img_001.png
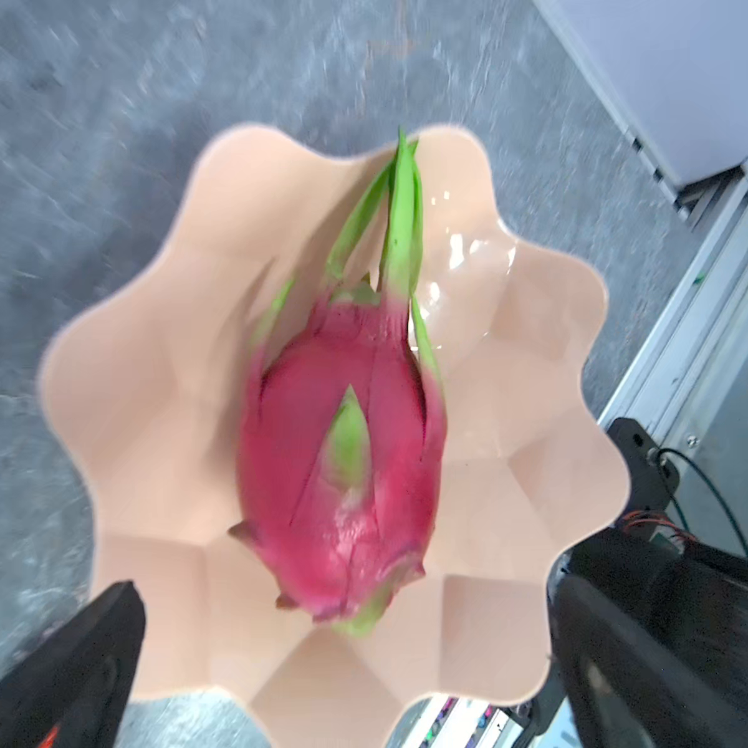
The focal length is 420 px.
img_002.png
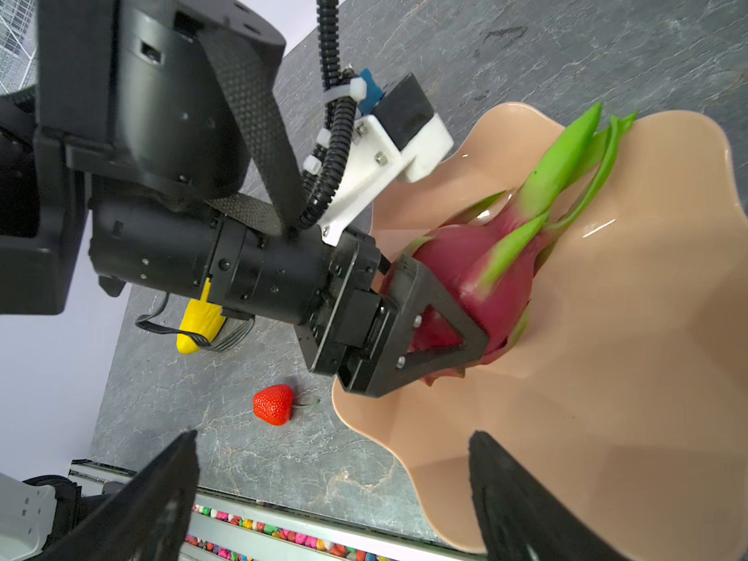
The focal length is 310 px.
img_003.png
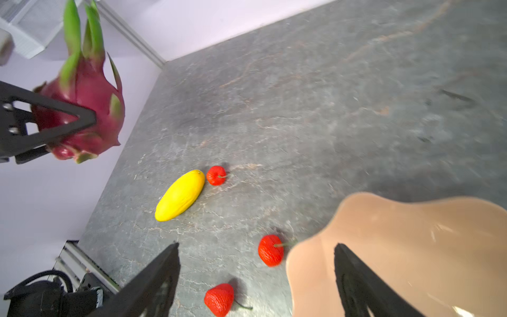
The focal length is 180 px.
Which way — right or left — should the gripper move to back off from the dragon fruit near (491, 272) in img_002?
left
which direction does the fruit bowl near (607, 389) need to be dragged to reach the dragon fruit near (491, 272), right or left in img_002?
left
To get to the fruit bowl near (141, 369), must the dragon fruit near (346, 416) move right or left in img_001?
left
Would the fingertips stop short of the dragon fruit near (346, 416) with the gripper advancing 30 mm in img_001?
yes
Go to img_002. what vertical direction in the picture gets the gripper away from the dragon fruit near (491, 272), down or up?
down
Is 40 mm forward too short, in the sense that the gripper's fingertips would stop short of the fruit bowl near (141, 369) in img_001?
yes
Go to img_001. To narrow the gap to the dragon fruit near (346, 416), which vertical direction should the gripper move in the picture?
up
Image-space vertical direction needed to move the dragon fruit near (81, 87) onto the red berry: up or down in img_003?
down
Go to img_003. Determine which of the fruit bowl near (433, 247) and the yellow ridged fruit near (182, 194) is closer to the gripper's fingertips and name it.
the fruit bowl
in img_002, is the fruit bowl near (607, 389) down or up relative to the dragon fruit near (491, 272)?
down
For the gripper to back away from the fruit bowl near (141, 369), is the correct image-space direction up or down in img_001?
down
